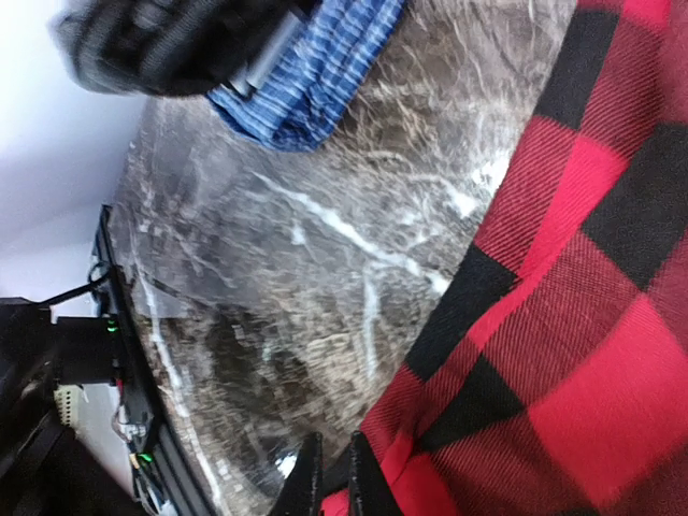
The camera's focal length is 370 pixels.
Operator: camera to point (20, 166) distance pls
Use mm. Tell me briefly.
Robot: 323 millimeters.
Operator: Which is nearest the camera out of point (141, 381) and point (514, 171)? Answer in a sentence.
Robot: That's point (514, 171).
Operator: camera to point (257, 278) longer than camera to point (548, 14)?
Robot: yes
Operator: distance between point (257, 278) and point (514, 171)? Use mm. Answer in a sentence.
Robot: It's about 119 millimeters.
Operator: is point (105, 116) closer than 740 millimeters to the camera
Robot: yes
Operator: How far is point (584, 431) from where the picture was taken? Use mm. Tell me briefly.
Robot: 58 millimeters or so.
